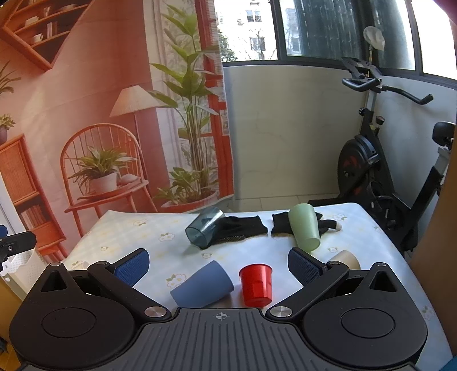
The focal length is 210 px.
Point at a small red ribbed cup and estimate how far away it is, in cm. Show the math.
Location: (256, 284)
Endpoints: (241, 285), (272, 285)
Apparent size = 272 - 241 = 31 px
True size ~ 5.4 cm
Distance from the camera = focal length * true size / apparent size = 210 * 5.4 / 31 = 36.6 cm
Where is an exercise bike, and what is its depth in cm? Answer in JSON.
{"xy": [386, 177], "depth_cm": 82.1}
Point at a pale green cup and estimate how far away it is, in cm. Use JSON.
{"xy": [304, 227], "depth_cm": 45.4}
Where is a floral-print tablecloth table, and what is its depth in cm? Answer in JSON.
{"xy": [257, 251], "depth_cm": 48.3}
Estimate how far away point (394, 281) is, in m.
0.061
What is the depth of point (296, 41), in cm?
113.5
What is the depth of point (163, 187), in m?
1.082
